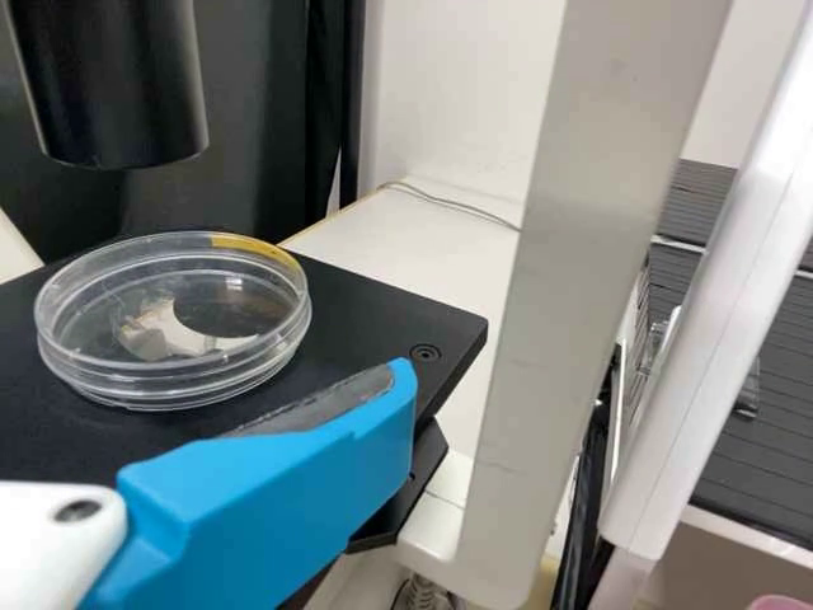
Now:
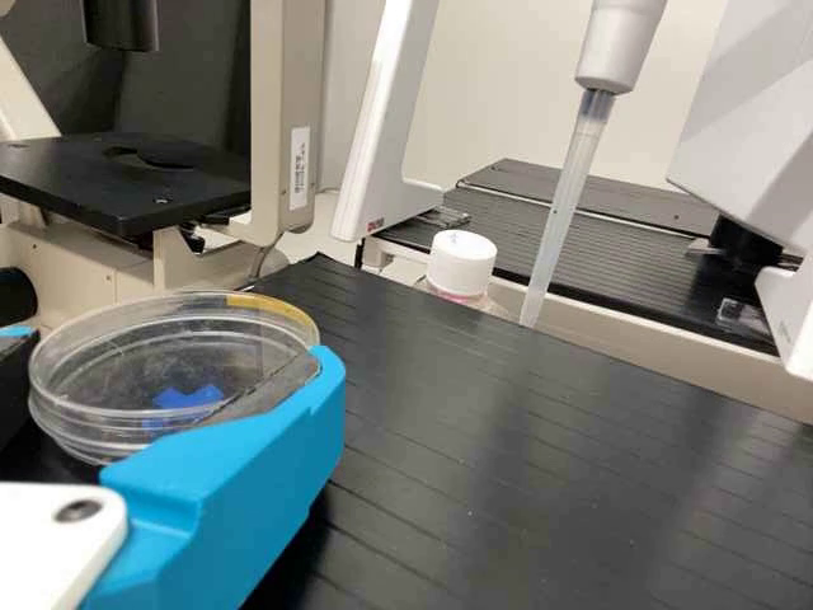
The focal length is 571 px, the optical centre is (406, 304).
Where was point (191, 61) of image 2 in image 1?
[212, 32]
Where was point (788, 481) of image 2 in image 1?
out of view
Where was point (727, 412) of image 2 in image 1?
out of view
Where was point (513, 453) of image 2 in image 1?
out of view
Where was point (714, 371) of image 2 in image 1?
out of view
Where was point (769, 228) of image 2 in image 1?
out of view
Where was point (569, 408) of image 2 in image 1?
out of view
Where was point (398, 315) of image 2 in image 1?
out of view
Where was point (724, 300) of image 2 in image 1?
out of view
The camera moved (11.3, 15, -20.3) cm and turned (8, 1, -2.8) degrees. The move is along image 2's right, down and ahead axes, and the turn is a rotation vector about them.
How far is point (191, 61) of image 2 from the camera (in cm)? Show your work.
In image 1: (212, 32)
Lens distortion: small
Without the rotation = (212, 32) rotated by (-8, -1, 2.8) degrees = (223, 114)
Shift in y = 114 - 61 = 53 px
Pixels from centre = 114 - 304 = -190 px
Depth = (focal length * move down - pixels from centre * move ahead) / shift = (571 * 15 - (-190) * (-20.3)) / 53 = (8565 - 3857) / 53 = 4708 / 53 = 88.8 cm
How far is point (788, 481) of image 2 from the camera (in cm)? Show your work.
In image 1: out of view, so can't triangulate
Estimated depth: about 21.5 cm
